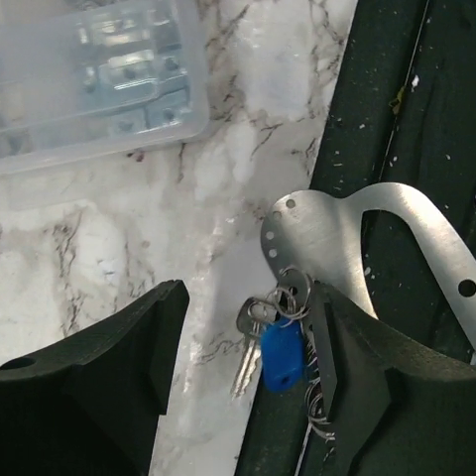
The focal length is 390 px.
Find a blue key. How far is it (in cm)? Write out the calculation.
Location: (282, 341)
Edges: (261, 356), (303, 353)
Size in pixels = √((303 - 261)² + (356 - 353)²) = 42 px
Real size ≈ 2.1 cm
Distance from the camera = focal length × real size / size in pixels = 390 × 2.1 / 42 = 19.5 cm
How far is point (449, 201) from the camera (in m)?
0.17
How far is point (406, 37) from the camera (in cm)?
16.9
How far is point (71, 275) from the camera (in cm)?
19.6
